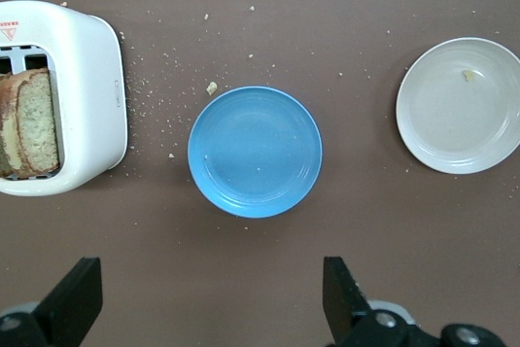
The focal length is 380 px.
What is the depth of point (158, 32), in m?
0.560
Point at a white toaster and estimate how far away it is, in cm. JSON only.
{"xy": [15, 36], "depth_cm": 40.6}
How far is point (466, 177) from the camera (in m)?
0.574
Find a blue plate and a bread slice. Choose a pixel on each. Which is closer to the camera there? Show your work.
Blue plate: pixel (255, 140), depth ≈ 57.0 cm
Bread slice: pixel (23, 96), depth ≈ 36.3 cm
Comparison: 36.3 < 57.0
Closer to the camera: bread slice
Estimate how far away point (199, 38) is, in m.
0.560
